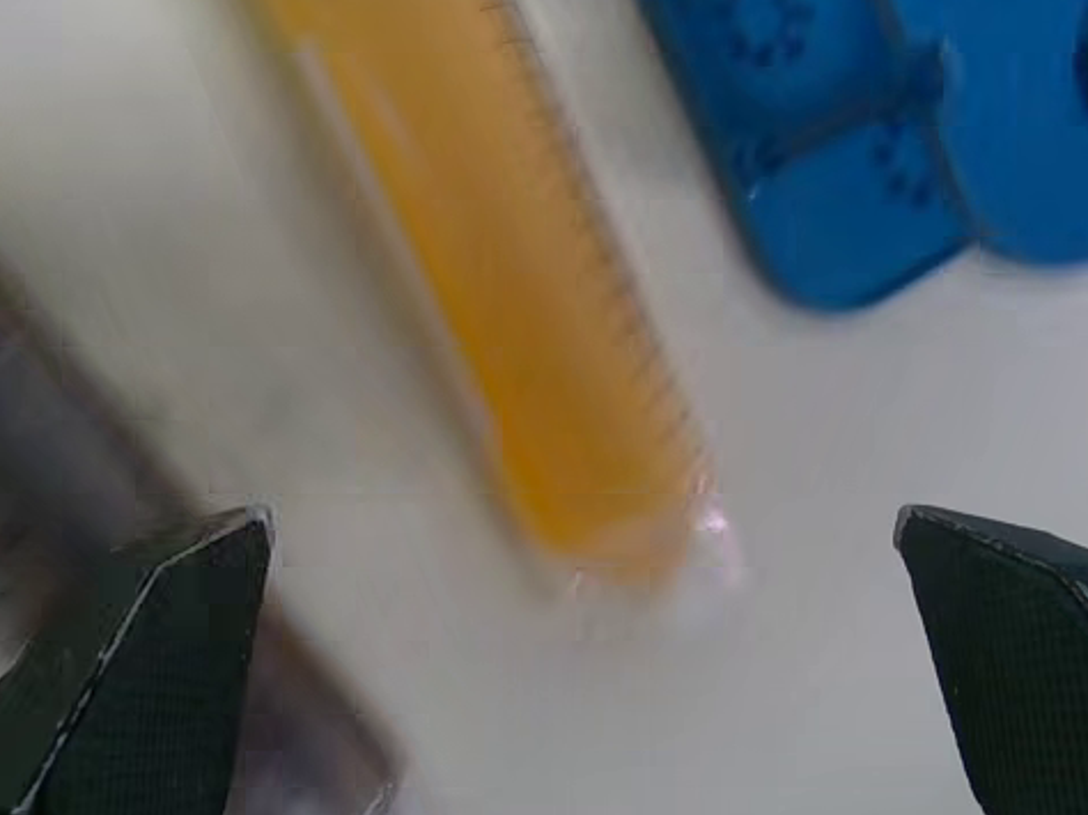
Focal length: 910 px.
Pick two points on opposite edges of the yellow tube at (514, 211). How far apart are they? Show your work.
True size: about 2.7 cm
Endpoints: (407, 266), (584, 176)
Size in pixels = sqrt((584 - 407)^2 + (266 - 176)^2) = 199 px
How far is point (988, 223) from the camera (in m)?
0.11
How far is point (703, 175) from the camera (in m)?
0.15
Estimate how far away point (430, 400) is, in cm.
13.7
